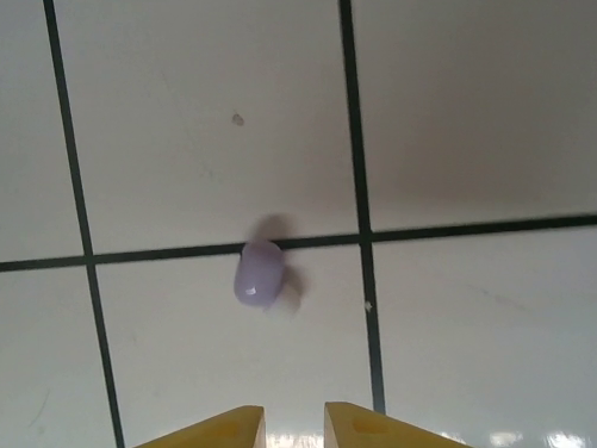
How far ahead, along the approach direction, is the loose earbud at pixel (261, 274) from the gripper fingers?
~5.8 centimeters
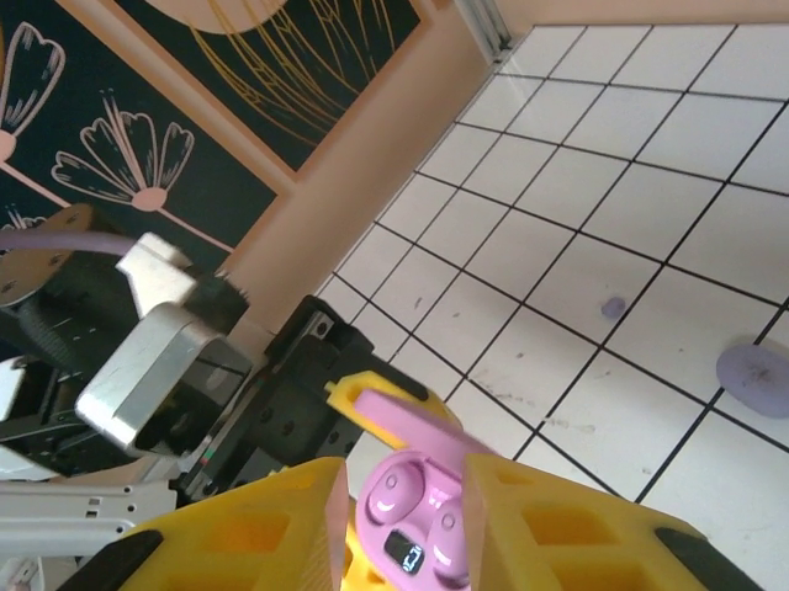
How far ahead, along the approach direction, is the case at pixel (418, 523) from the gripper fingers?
~3.8 centimeters
